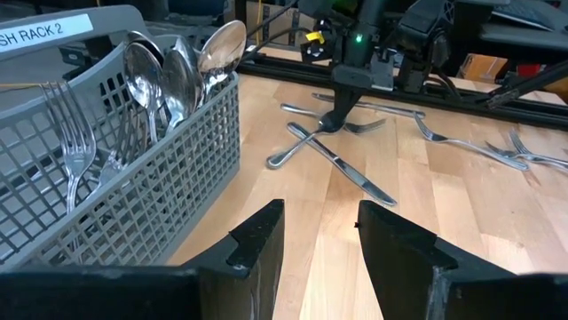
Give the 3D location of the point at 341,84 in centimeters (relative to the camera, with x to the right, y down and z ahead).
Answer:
(7.4, -10.5, 38.8)

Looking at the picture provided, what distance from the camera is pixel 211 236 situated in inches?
12.42

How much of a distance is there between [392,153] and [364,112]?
0.392 ft

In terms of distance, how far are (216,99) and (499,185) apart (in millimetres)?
401

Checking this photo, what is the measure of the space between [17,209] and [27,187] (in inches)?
0.73

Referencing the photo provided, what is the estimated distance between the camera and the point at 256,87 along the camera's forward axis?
22.86 inches

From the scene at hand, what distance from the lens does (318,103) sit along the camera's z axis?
546mm

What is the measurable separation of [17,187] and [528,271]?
18.89 inches

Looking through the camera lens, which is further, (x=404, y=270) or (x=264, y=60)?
(x=264, y=60)

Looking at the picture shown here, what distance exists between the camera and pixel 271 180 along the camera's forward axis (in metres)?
0.384

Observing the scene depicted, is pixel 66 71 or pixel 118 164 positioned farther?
pixel 66 71

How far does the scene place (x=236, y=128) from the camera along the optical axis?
342 millimetres

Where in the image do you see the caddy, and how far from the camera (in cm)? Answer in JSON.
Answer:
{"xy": [133, 186], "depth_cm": 20.5}

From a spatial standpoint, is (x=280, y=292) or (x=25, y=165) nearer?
(x=25, y=165)

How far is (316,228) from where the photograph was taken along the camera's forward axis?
0.330 meters

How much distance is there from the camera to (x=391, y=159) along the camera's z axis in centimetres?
43.2

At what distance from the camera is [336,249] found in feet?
1.021

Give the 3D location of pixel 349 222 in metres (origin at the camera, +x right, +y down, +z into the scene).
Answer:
(0.074, 0.070, 0.339)
